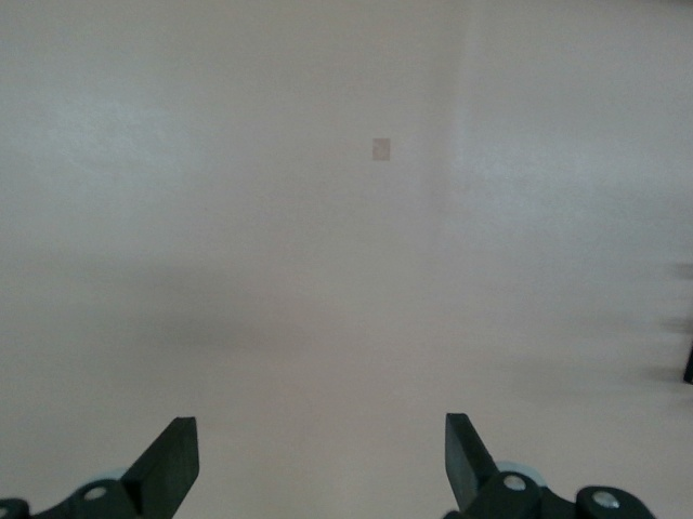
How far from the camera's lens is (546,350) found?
59.8 cm

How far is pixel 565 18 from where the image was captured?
0.549 meters

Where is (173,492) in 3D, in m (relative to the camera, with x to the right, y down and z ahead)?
(-0.055, 0.072, 0.131)

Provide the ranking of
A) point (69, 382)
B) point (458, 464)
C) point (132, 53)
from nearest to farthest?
point (458, 464) < point (132, 53) < point (69, 382)

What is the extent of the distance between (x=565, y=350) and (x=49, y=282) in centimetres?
73.6

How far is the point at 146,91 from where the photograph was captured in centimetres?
55.5

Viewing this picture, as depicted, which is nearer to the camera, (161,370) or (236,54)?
(236,54)

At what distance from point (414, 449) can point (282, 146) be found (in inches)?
18.53

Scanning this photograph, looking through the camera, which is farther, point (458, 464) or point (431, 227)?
point (431, 227)

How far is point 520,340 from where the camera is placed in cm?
59.6

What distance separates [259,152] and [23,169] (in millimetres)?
321

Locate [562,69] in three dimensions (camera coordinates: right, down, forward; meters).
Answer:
(0.284, -0.260, 0.556)

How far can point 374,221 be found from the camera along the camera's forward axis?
1.890 ft

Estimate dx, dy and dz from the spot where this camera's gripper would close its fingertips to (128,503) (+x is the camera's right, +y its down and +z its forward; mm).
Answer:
(-43, -5, -65)

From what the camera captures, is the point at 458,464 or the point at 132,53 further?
the point at 132,53

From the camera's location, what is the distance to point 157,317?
588 millimetres

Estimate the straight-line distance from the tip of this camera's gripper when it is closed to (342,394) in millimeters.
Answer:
455

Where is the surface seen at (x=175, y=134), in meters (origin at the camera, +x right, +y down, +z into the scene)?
(-0.234, -0.175, 0.561)

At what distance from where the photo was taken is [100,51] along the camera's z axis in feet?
1.799

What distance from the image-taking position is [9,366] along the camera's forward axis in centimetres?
59.2

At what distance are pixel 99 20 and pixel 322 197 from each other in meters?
0.371

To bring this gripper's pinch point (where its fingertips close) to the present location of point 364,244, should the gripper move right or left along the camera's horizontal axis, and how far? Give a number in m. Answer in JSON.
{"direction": "right", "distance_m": 0.030}

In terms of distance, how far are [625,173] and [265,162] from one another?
492 mm

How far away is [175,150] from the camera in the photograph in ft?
1.849

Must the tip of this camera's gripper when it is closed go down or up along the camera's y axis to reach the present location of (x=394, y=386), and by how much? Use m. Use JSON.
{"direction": "down", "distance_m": 0.114}

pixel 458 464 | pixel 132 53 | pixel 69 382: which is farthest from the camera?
pixel 69 382

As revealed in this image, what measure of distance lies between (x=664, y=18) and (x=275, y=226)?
0.583 meters
